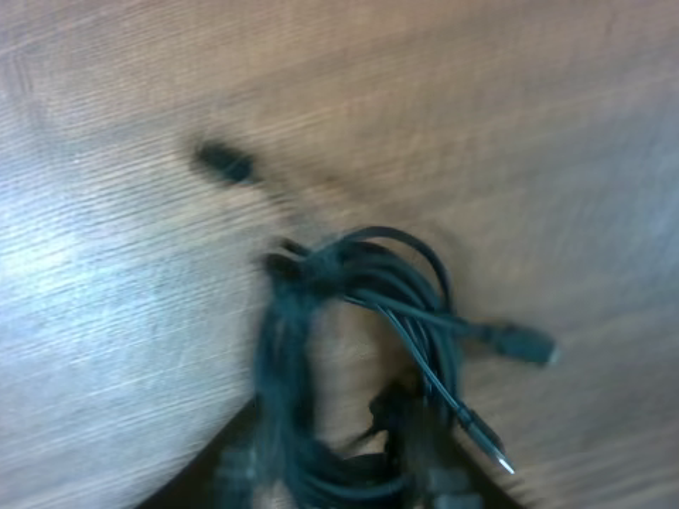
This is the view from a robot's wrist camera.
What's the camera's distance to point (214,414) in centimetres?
About 19.1 cm.
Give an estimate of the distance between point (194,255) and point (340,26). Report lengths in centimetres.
I get 11.5 cm.
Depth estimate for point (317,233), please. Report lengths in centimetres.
Around 19.2 cm.
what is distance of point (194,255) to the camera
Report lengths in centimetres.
I'd say 19.3 cm.
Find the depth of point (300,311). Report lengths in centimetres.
18.5 cm.
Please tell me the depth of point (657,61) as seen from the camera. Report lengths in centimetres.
That's 19.1 cm.
